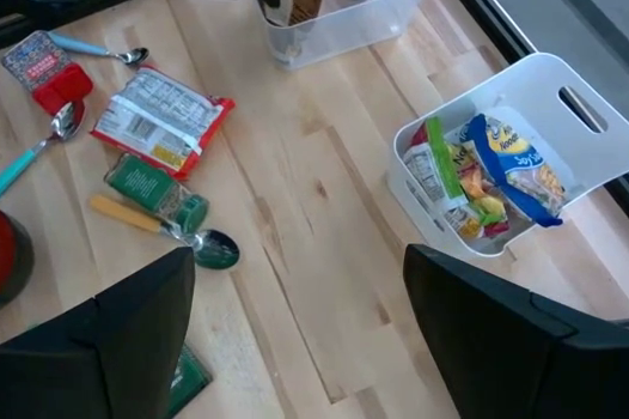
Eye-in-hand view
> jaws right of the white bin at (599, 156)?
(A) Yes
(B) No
B
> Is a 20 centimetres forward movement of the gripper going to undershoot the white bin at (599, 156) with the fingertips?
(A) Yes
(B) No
A
